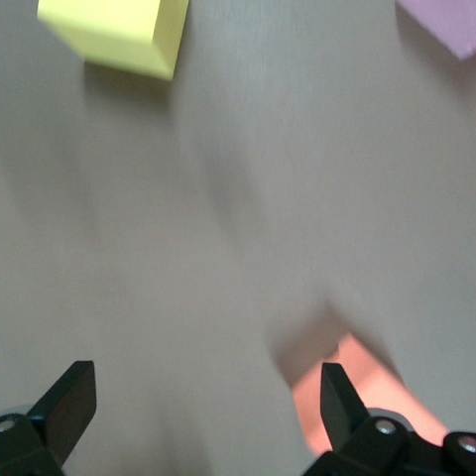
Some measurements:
Question: Alignment to the yellow block, two components please: lateral and vertical. In inches, please. Number only. Count left and up as positive.
Answer: 1.6, 6.6

Question: Distance from the jaw tips to the yellow block along the approach axis in inches? Number only.
Answer: 1.9

